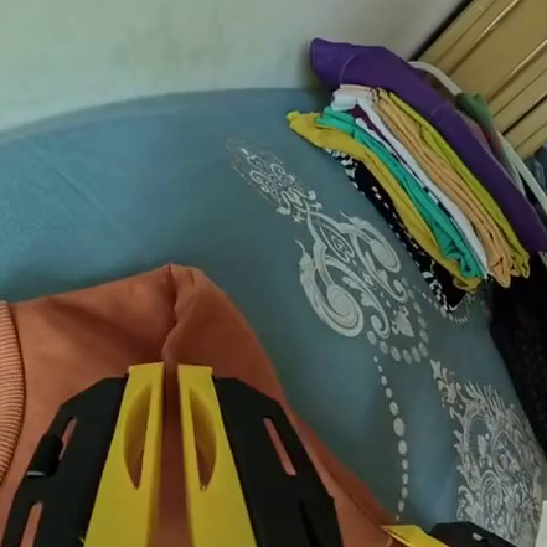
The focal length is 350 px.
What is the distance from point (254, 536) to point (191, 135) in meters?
0.50

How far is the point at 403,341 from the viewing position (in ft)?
1.64

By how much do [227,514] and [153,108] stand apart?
0.54 meters

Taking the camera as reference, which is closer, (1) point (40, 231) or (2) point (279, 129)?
(1) point (40, 231)

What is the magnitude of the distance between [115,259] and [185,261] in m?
0.07

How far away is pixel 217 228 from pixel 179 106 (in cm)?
25.8

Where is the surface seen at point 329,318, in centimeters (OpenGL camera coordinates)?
(6.8, -5.1, -42.5)

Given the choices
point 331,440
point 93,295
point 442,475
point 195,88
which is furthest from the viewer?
point 195,88

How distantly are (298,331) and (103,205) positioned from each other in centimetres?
24.3

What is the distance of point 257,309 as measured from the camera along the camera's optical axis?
0.36m

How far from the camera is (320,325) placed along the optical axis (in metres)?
0.41

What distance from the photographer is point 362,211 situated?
0.64 m

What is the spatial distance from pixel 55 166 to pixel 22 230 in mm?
97

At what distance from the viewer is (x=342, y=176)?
67.7cm

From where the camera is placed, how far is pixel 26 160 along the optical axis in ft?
1.01

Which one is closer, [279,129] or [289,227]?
[289,227]

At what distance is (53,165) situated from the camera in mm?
324

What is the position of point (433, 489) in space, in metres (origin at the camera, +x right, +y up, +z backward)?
(0.232, -0.259, -0.389)

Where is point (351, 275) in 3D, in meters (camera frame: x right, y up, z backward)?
(0.110, 0.000, -0.503)

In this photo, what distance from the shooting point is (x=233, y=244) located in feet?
1.31

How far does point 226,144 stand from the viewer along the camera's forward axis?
1.695ft

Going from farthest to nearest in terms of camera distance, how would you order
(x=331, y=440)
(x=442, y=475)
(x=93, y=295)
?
(x=442, y=475), (x=331, y=440), (x=93, y=295)

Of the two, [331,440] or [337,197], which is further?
[337,197]
